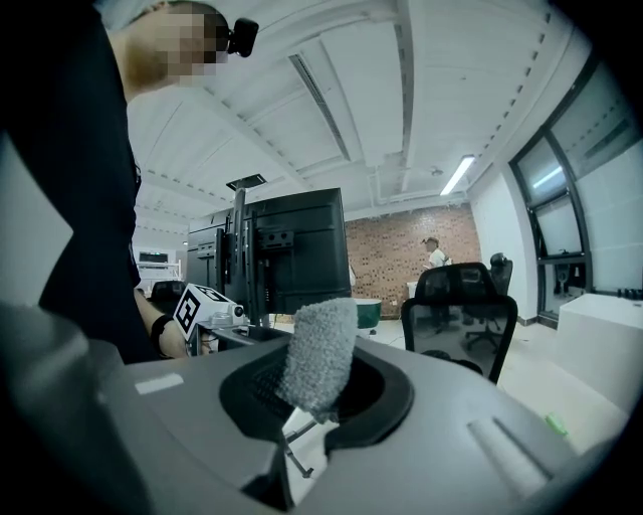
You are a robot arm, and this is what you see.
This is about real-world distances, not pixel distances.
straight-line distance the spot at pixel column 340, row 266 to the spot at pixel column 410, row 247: 3.10 m
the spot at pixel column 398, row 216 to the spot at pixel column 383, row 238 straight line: 0.66 m
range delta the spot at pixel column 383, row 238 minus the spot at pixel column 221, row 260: 2.71 m
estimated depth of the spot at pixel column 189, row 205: 2.49 m
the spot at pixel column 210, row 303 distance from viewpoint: 0.19 m
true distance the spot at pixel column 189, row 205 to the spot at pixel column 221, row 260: 3.07 m
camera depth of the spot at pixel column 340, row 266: 0.80 m
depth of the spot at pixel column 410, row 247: 3.22 m
